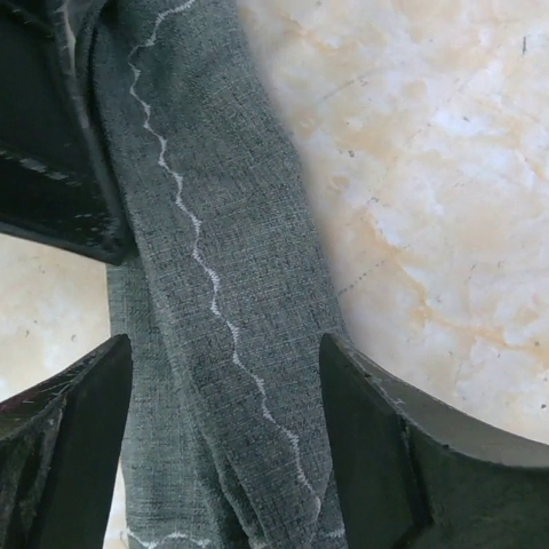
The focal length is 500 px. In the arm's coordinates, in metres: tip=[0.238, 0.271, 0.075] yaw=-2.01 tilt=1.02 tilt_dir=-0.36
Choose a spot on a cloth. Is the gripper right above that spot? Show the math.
Cloth: at (222, 296)
Spot straight below the gripper: (238, 347)
Error right in the picture ≈ -0.005 m
Error up in the picture ≈ 0.018 m
Picture right, in the arm's axes = (cos(yaw), sin(yaw)) = (cos(-2.01), sin(-2.01)) = (-0.425, -0.905)
Picture up, in the arm's axes = (-sin(yaw), cos(yaw)) = (0.905, -0.425)
Move = error right * picture right + error up * picture up = -0.005 * (-0.425, -0.905) + 0.018 * (0.905, -0.425) = (0.018, -0.003) m
Goal = tip + move = (0.238, 0.271) + (0.018, -0.003) = (0.256, 0.268) m
Length of the move = sqrt(0.018^2 + (-0.003)^2) = 0.018 m
Lined up (within 0.02 m)? 0.018 < 0.02, so yes
